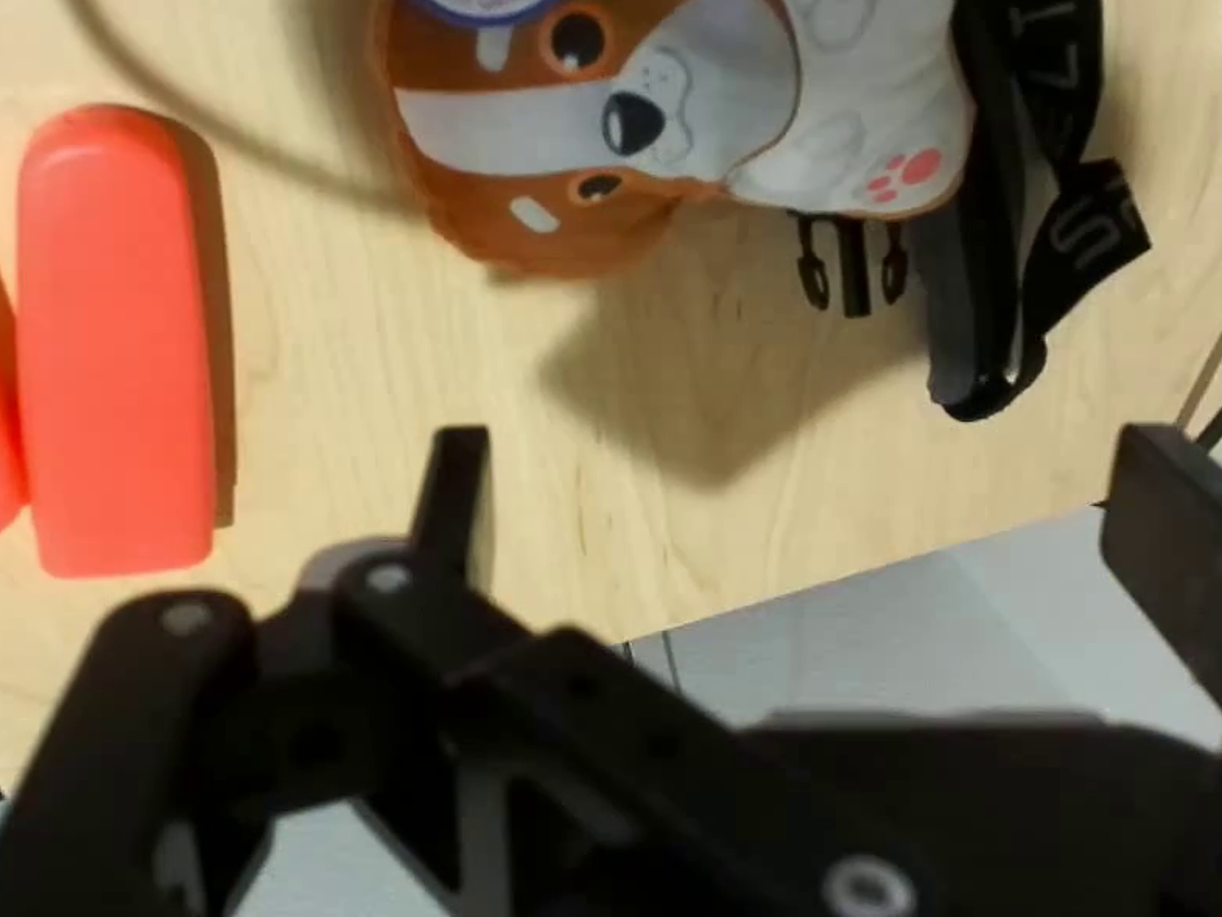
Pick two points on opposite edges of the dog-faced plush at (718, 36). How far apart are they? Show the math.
Physical span ≈ 11.2 cm
Endpoints: (380, 36), (948, 36)
Span in the image = 948 - 380 = 568 px
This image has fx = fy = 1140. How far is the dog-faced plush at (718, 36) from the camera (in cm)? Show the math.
Distance = focal length * physical span / span in the image = 1140 * 11.2 / 568 = 22.5 cm
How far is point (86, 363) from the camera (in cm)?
25.3
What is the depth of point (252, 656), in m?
0.109
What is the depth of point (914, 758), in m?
0.093
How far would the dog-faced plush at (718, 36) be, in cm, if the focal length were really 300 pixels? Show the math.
Distance = focal length * physical span / span in the image = 300 * 11.2 / 568 = 5.9 cm
